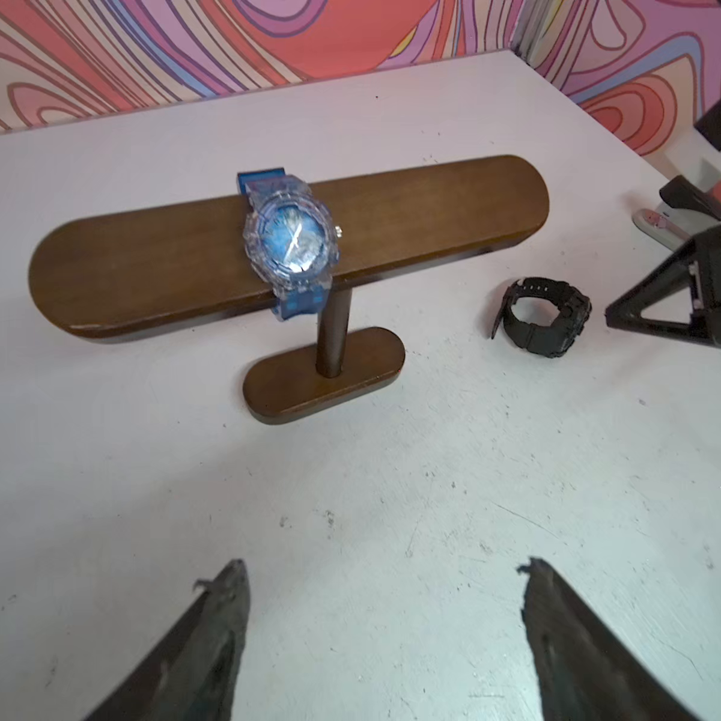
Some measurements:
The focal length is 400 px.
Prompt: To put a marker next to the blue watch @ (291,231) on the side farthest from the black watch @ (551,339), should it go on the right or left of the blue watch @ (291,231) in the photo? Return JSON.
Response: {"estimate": "left"}

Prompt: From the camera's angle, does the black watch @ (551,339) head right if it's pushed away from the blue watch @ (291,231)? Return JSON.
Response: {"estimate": "yes"}

